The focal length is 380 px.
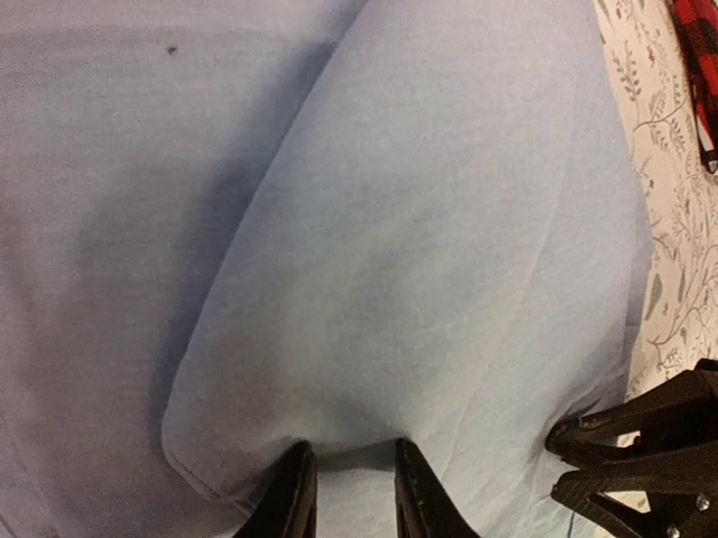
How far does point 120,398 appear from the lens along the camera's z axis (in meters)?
0.07

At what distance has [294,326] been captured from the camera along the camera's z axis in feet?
0.27

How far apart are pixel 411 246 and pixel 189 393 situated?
6.1 centimetres

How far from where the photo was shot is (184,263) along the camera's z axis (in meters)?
0.07

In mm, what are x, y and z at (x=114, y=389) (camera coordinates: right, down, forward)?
(-51, 27, 67)

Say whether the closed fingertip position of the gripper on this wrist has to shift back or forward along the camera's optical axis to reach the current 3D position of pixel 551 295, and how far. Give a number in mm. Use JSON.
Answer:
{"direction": "forward", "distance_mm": 29}

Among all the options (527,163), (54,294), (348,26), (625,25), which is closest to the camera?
(54,294)

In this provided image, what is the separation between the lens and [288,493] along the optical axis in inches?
2.65

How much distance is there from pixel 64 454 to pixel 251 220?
0.238ft

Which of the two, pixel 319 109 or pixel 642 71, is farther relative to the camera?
pixel 642 71

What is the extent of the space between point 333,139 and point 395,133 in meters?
0.02

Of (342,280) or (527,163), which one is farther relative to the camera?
(527,163)

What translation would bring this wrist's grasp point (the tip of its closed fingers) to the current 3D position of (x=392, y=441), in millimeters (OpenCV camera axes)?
(10, -4, 2)

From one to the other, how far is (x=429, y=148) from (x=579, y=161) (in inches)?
3.08

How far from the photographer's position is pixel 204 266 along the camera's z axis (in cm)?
7.4

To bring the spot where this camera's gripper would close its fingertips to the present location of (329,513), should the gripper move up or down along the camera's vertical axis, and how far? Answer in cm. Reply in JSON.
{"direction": "down", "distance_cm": 1.8}

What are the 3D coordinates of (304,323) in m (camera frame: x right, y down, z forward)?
(-0.011, 0.013, 0.082)

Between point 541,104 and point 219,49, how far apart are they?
10.4 cm

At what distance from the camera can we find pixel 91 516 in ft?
0.22

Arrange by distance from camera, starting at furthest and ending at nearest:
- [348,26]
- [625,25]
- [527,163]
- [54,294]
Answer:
[625,25] → [527,163] → [348,26] → [54,294]

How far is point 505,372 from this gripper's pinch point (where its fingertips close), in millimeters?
55

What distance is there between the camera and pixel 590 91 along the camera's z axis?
5.37 inches

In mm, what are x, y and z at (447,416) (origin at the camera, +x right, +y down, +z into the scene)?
(27, 45, 104)

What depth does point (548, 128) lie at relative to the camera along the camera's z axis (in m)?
0.12

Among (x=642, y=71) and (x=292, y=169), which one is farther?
(x=642, y=71)

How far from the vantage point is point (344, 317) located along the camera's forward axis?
8.6 cm
